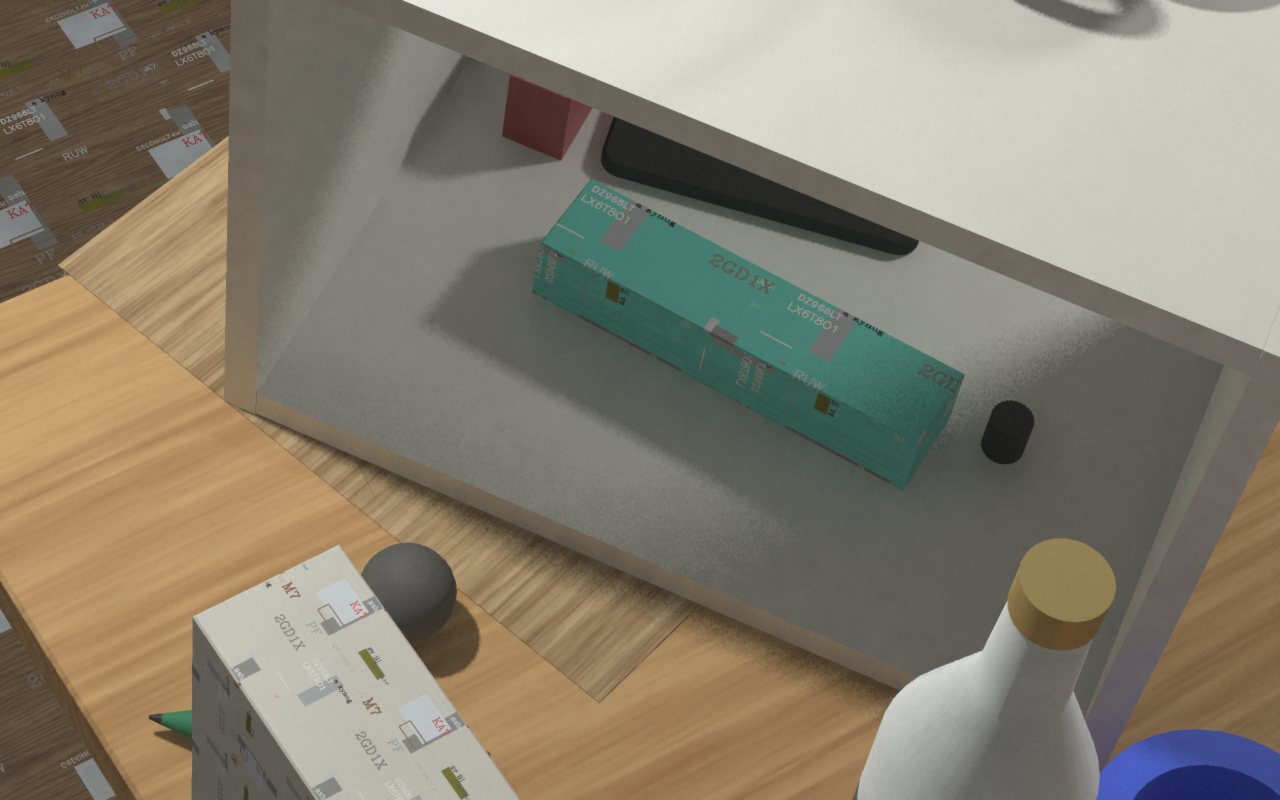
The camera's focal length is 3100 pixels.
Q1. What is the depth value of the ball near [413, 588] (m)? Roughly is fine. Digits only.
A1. 1.2

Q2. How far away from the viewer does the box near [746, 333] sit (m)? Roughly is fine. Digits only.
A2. 1.3

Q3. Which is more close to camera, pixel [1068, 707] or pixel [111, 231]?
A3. pixel [1068, 707]

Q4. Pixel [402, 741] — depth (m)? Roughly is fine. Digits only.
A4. 1.0

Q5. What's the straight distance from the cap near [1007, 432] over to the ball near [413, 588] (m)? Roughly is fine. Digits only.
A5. 0.3

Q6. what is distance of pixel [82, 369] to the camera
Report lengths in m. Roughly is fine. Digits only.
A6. 1.3

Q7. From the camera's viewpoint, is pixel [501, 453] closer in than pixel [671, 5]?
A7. No.

